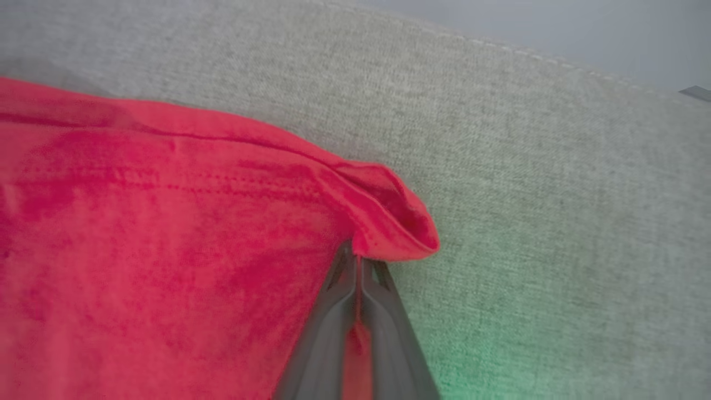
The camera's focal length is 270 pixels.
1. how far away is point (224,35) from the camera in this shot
Depth: 4.9 inches.
